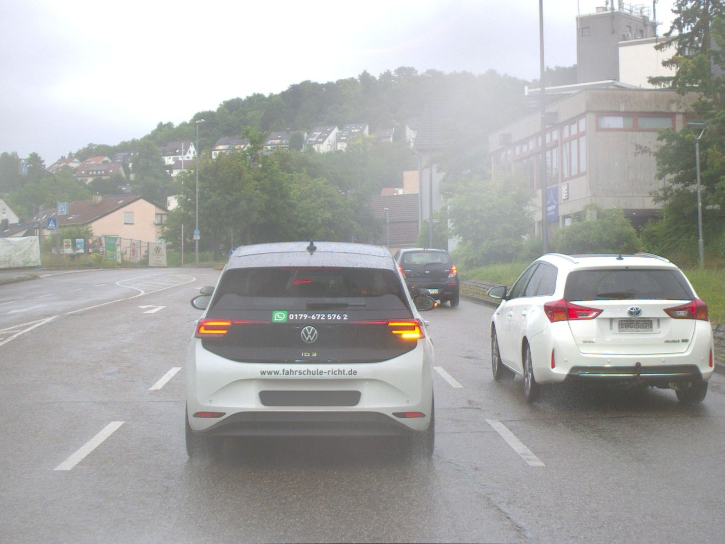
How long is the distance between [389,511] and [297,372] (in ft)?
3.49

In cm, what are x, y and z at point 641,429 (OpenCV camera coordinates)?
(238, 134, 1326)

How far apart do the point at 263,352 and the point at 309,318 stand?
372mm

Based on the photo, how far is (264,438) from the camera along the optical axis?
10137 millimetres

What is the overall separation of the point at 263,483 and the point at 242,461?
216 mm

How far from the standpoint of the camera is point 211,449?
10198 mm

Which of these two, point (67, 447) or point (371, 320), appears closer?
point (371, 320)

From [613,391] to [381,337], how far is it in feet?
14.2

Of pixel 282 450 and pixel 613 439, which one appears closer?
pixel 282 450

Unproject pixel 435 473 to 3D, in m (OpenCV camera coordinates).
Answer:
(0.48, 1.32, 10.21)

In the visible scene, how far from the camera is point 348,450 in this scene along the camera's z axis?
1011cm

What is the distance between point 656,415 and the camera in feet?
45.4

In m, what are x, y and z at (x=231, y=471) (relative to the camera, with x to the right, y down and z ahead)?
(-0.88, 1.32, 10.38)

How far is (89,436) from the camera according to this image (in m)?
12.5

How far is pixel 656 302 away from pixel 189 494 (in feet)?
18.6

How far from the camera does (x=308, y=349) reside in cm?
1012

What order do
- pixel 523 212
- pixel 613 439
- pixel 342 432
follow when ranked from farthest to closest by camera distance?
pixel 523 212 > pixel 613 439 > pixel 342 432

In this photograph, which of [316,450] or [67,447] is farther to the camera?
[67,447]

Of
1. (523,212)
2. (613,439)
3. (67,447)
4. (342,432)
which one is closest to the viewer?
(342,432)

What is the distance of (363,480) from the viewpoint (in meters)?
10.1

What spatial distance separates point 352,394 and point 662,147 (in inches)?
1696

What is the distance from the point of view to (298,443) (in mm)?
10055

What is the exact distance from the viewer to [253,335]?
1017cm
